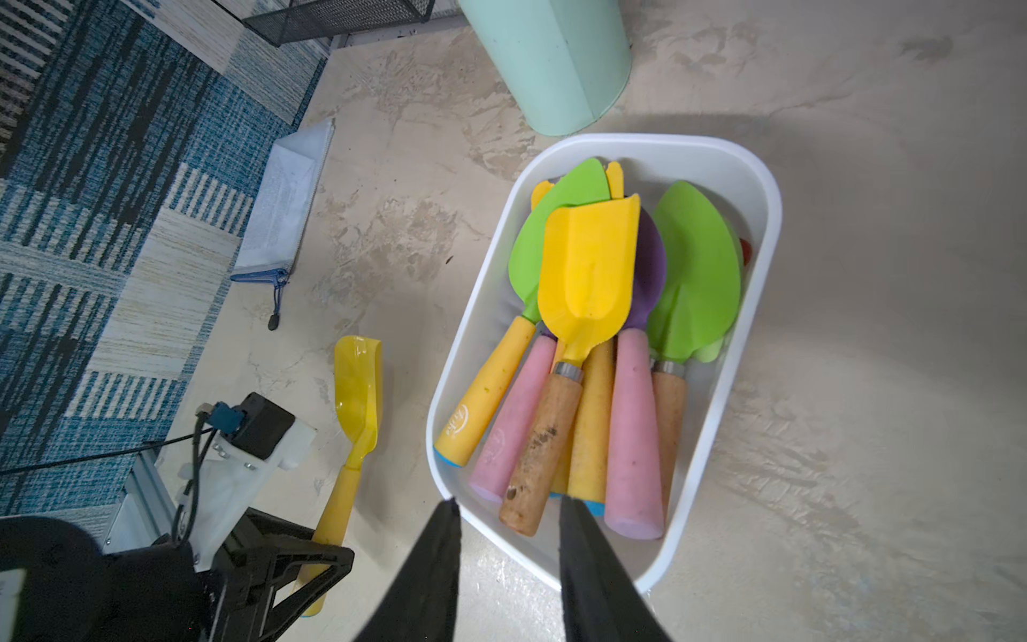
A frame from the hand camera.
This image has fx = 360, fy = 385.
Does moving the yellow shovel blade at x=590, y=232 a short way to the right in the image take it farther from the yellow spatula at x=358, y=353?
Yes
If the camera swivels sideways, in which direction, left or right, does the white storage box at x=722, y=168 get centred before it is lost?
Right
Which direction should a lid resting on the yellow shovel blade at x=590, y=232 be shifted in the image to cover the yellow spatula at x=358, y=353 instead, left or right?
Left
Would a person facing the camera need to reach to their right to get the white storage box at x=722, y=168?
No
